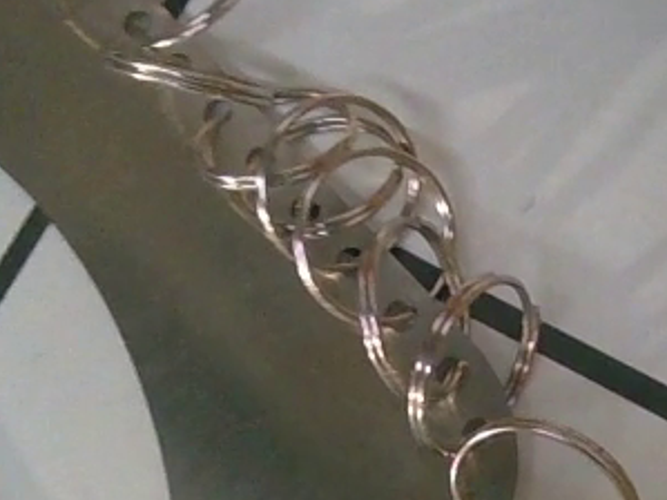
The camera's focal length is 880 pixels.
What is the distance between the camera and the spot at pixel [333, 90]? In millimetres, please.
131 mm

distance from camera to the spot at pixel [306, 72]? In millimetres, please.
133 mm

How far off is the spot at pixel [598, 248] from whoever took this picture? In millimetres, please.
115 mm

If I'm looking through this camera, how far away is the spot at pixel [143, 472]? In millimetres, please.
118 mm

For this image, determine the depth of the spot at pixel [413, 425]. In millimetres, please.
111 mm

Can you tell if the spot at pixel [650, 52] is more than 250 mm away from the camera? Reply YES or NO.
NO

